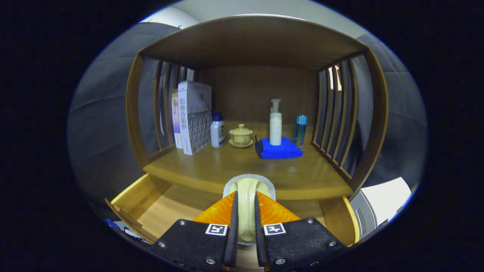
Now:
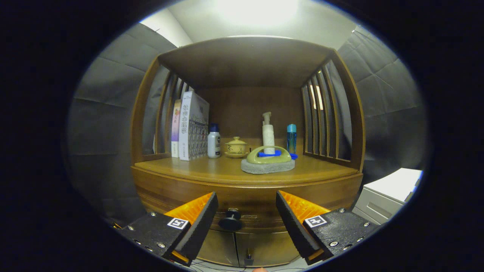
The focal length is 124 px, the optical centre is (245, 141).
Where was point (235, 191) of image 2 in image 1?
hidden
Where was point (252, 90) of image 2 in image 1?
[260, 69]
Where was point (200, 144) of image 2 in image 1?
[203, 134]
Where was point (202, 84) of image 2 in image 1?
[202, 66]
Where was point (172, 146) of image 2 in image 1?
[175, 138]
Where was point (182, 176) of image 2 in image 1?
[186, 183]
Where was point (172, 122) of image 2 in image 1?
[171, 114]
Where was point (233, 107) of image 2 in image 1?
[238, 89]
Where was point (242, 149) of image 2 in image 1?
[246, 139]
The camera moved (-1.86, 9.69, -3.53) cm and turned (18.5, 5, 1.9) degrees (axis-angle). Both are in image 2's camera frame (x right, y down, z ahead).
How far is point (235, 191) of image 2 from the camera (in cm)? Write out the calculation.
In image 1: hidden, so can't triangulate
Depth ~ 18.9 cm
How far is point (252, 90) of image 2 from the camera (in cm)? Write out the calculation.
In image 1: (260, 69)
Lens distortion: too large to triangulate
Depth ~ 55.1 cm
